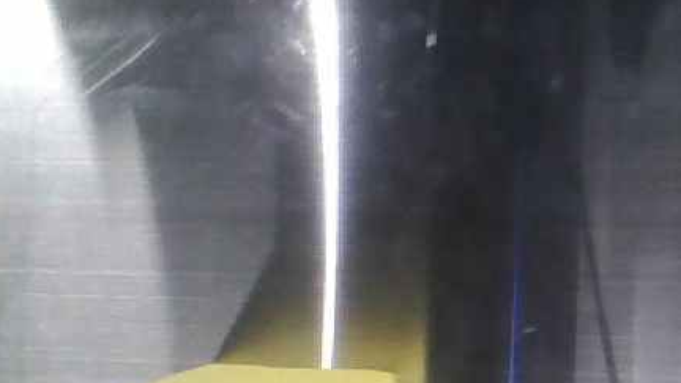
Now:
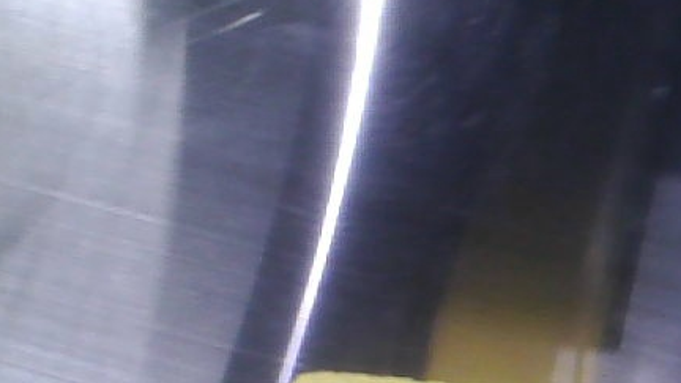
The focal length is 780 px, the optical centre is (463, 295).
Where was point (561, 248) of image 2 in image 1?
[389, 198]
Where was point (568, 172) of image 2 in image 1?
[379, 135]
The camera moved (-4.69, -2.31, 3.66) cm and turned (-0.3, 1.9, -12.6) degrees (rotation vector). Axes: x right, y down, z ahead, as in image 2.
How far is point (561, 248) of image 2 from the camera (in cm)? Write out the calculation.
Match in image 1: (389, 198)
Lens distortion: small
Corrected for the turn = (389, 198) rotated by (0.3, -1.9, 12.6) degrees = (386, 177)
Shift in x = 386 - 561 = -175 px
Pixels from centre = 386 - 463 = -77 px
Depth = (focal length × move right - pixels from centre × move ahead) / shift = (780 × (-4.69) - (-77) × 3.66) / (-175) = (-3658.2 - (-281.82)) / (-175) = -3376.38 / (-175) = 19.3 cm
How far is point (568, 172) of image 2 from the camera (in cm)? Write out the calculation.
Match in image 1: (379, 135)
Lens distortion: small
Corrected for the turn = (379, 135) rotated by (0.3, -1.9, 12.6) degrees = (390, 113)
Shift in x = 390 - 568 = -178 px
Pixels from centre = 390 - 463 = -73 px
Depth = (focal length × move right - pixels from centre × move ahead) / shift = (780 × (-4.69) - (-73) × 3.66) / (-178) = (-3658.2 - (-267.18)) / (-178) = -3391.02 / (-178) = 19.1 cm
